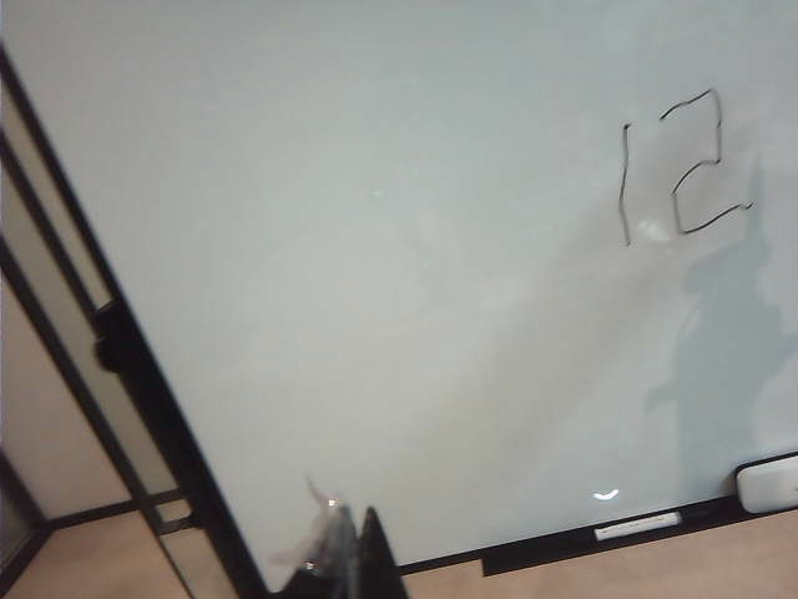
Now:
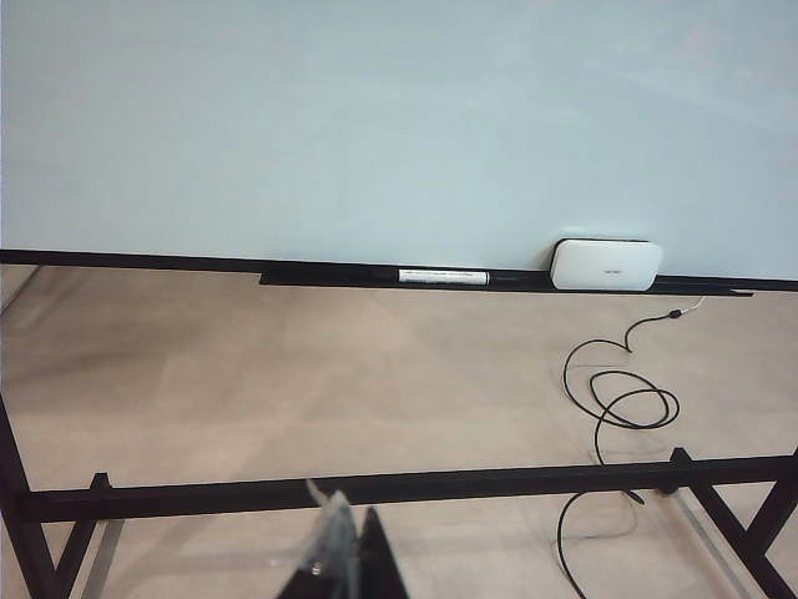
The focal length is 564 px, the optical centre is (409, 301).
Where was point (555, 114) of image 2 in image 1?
[691, 378]
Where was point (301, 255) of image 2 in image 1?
[508, 537]
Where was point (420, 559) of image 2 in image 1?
out of view
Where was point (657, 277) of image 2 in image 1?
out of view
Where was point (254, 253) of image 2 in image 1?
[471, 546]
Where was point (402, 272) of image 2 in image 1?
[598, 532]
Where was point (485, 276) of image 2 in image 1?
[676, 516]
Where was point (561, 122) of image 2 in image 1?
[700, 382]
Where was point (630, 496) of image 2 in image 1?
out of view
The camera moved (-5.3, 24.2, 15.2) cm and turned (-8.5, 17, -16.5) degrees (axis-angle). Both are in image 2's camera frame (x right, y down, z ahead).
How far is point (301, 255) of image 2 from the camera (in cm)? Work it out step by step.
In image 1: (508, 537)
Lens distortion: small
Without the rotation = (508, 537) rotated by (8.5, -17, 16.5) degrees = (284, 440)
Parallax in y = 440 − 255 = 185 px
Pixels from centre = 440 − 301 = 139 px
Depth = (focal length × move down − pixels from centre × move ahead) / parallax = (564 × 24.2 − 139 × 15.2) / 185 = (13648.8 − 2112.8) / 185 = 11536 / 185 = 62.4 cm
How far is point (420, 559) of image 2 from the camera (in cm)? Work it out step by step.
In image 1: out of view, so can't triangulate
Estimated depth ≈ 111.2 cm
